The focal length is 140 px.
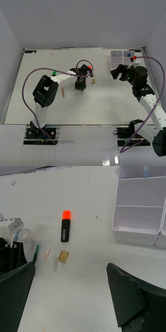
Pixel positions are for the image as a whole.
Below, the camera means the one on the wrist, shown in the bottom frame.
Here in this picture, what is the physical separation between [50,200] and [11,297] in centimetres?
46.5

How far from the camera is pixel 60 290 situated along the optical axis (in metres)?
0.37

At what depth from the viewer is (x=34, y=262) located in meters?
0.42

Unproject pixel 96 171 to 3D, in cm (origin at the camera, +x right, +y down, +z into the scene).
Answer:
(4.9, -27.1, 47.6)

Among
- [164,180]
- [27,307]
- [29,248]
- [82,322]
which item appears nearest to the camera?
[164,180]

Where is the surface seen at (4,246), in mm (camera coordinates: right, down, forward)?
(-186, -6, 309)

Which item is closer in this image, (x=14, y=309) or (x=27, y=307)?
(x=14, y=309)

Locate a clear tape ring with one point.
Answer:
(26, 235)

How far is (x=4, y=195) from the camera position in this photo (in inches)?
23.98

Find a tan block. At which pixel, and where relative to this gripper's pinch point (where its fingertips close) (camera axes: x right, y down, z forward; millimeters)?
[64, 256], offset (-40, 3, 238)

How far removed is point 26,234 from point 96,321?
360 millimetres

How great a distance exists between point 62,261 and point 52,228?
13.1cm

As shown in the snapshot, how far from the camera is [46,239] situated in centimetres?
44.2

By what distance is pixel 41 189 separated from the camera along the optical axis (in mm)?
538

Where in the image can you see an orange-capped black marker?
(65, 230)

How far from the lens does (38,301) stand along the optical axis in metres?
0.38

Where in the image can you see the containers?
(138, 211)

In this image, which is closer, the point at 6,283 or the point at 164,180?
the point at 6,283

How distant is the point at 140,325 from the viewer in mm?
78

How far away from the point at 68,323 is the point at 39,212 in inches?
15.07

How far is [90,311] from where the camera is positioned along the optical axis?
32.5 centimetres
